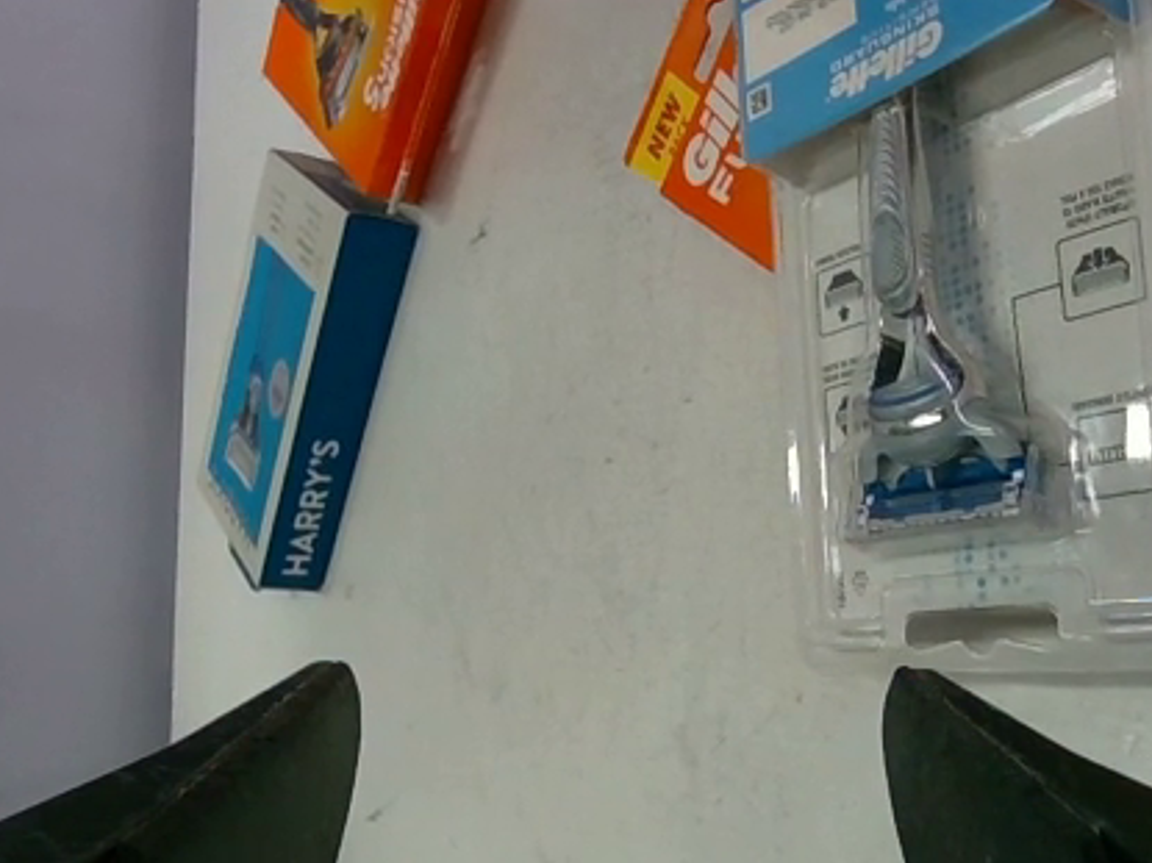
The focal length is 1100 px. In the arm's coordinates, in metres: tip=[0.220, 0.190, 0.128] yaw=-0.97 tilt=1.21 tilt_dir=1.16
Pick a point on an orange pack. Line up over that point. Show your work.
Orange pack: at (687, 148)
Going straight down, the gripper lands at: (1041, 647)
Offset right in the image ≈ -0.105 m
Offset up in the image ≈ 0.131 m
Image right, in the arm's axes = (cos(yaw), sin(yaw)) = (cos(-0.97), sin(-0.97)) = (0.565, -0.825)
Image up, in the arm's axes = (-sin(yaw), cos(yaw)) = (0.825, 0.565)
Move = offset right × image right + offset up × image up = -0.105 × (0.565, -0.825) + 0.131 × (0.825, 0.565) = (0.049, 0.161) m
Target = tip + move = (0.220, 0.190) + (0.049, 0.161) = (0.269, 0.351) m
Length of the move = √(0.049² + 0.161²) = 0.168 m
Already lined up (within 0.02 m)? 0.168 ≥ 0.02, so no
